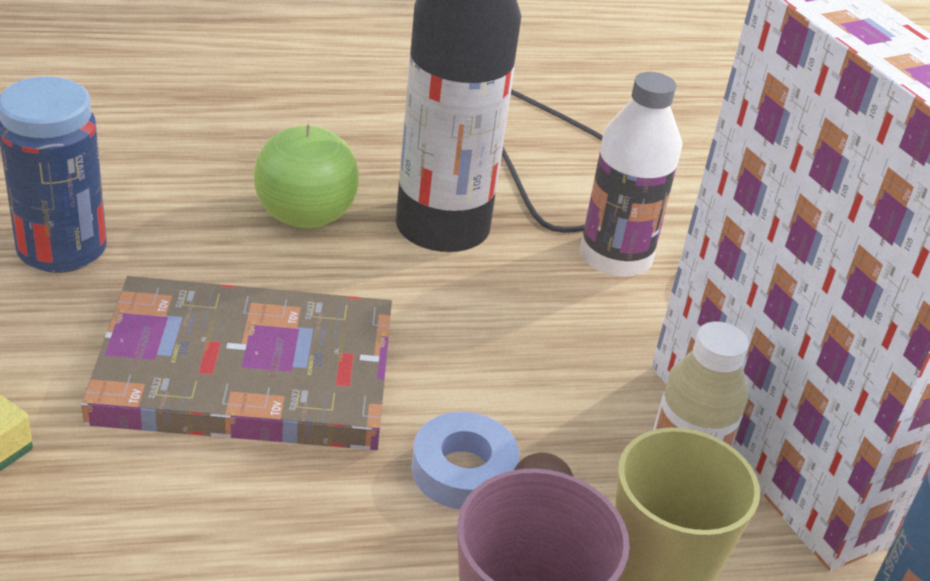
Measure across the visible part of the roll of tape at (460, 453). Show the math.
True size ≈ 6.8 cm
Edge pixels: (417, 485), (500, 424)
Apparent size = √((500 − 417)² + (485 − 424)²) = 103 px
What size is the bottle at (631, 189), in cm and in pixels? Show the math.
True size ≈ 16.1 cm
Edge pixels: (614, 275), (656, 72)
Apparent size = √((656 − 614)² + (275 − 72)²) = 207 px
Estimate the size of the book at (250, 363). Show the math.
True size ≈ 18.6 cm
Edge pixels: (100, 350), (384, 376)
Apparent size = √((384 − 100)² + (376 − 350)²) = 285 px
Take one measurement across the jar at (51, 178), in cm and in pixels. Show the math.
True size ≈ 13.9 cm
Edge pixels: (42, 76), (60, 272)
Apparent size = √((60 − 42)² + (272 − 76)²) = 197 px
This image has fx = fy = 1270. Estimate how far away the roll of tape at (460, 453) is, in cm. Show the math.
Distance = focal length × true size ÷ apparent size = 1270 × 6.8 ÷ 103 = 83.8 cm
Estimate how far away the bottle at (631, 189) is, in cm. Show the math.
Distance = focal length × true size ÷ apparent size = 1270 × 16.1 ÷ 207 = 98.8 cm
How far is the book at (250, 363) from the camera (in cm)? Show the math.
Distance = focal length × true size ÷ apparent size = 1270 × 18.6 ÷ 285 = 82.9 cm
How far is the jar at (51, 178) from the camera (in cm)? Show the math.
Distance = focal length × true size ÷ apparent size = 1270 × 13.9 ÷ 197 = 89.6 cm
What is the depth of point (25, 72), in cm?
111.9
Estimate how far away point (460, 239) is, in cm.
97.7
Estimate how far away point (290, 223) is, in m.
0.964
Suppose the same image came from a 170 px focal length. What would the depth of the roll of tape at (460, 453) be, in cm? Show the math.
Distance = focal length × true size ÷ apparent size = 170 × 6.8 ÷ 103 = 11.2 cm
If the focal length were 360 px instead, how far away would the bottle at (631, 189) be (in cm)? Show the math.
Distance = focal length × true size ÷ apparent size = 360 × 16.1 ÷ 207 = 28.0 cm
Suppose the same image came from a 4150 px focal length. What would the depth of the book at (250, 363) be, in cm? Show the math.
Distance = focal length × true size ÷ apparent size = 4150 × 18.6 ÷ 285 = 270.8 cm
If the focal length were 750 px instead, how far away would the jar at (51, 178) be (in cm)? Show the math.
Distance = focal length × true size ÷ apparent size = 750 × 13.9 ÷ 197 = 52.9 cm
